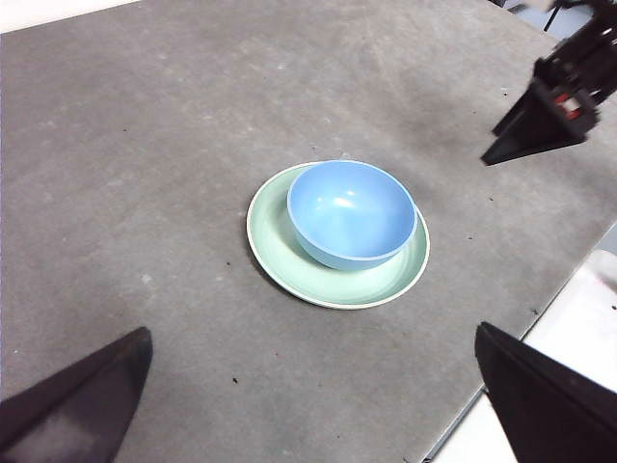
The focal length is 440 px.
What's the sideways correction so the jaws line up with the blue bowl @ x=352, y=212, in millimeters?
41 right
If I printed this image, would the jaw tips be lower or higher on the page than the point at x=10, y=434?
higher
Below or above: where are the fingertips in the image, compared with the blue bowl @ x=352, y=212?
below
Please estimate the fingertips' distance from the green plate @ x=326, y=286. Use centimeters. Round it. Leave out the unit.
32
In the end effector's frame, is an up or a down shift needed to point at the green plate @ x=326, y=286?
down
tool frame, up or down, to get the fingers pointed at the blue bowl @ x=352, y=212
down
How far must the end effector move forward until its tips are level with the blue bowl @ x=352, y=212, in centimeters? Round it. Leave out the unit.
38
